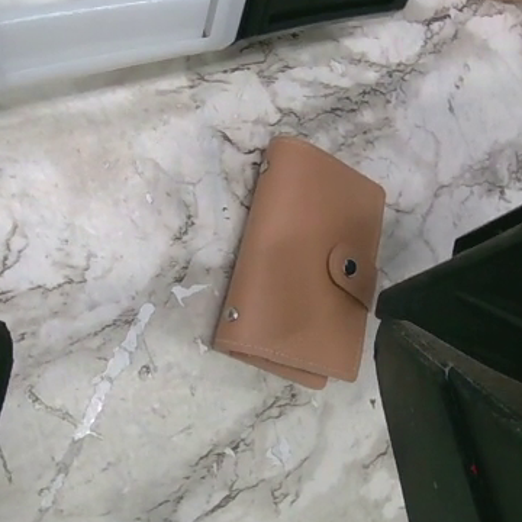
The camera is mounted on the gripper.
> The wallet @ (x=305, y=277): how long? I need it in mm. Answer in JSON.
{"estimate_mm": 108}
> For this image, determine the depth of the wallet @ (x=305, y=277). I need it in mm. Answer in JSON.
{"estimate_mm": 295}
